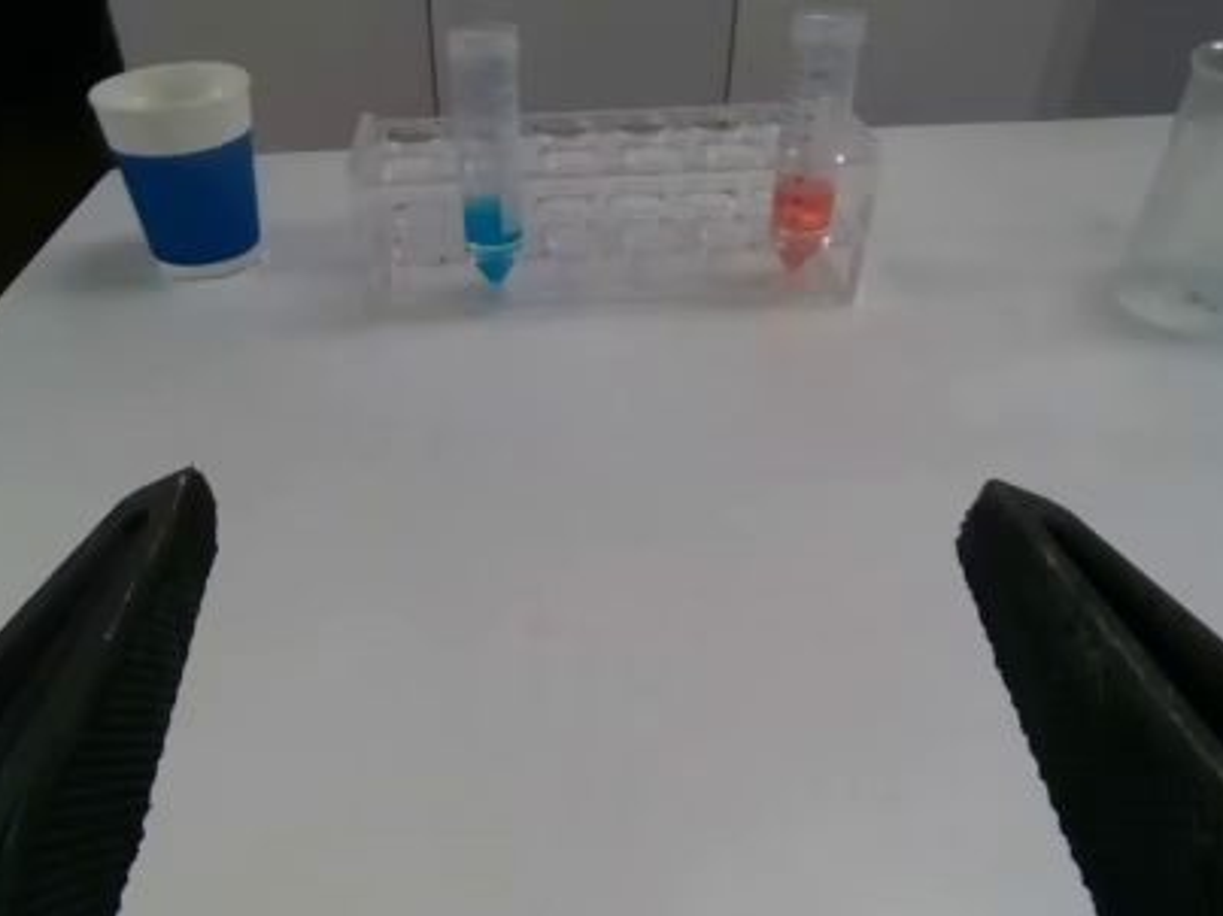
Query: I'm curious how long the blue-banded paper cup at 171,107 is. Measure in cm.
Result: 10.7
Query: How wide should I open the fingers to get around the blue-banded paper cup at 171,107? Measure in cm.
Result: 6.3
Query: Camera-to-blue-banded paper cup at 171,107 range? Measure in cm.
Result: 45.7
